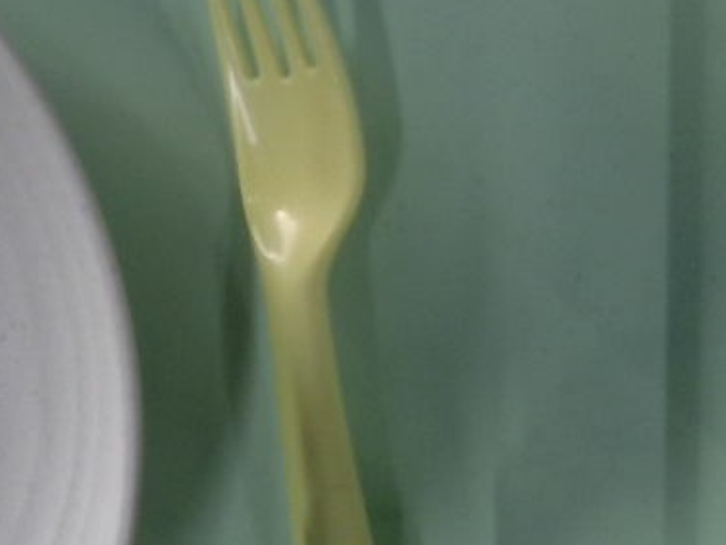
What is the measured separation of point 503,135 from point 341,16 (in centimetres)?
3.6

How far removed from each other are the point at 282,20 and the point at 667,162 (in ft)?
0.241

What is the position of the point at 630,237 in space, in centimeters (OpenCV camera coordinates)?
(4.8, -0.6, 16.5)

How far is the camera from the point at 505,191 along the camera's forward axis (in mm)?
165

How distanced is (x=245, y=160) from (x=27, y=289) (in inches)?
1.92

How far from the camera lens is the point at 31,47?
0.545 ft

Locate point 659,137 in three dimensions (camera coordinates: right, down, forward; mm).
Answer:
(52, -24, 162)

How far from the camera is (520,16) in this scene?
161mm

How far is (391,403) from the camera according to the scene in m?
0.171

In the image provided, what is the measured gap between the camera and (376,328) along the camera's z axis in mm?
170

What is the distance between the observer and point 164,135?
0.549 feet

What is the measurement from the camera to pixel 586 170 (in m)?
0.164

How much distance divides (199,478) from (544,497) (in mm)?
67

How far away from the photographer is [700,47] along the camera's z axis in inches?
6.30

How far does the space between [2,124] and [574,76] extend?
4.04 inches

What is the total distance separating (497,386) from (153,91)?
85mm

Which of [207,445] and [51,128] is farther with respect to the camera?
[207,445]

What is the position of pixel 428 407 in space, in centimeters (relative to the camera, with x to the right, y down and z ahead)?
(1.2, 2.6, 17.1)

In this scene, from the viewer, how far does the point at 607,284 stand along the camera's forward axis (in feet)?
0.545
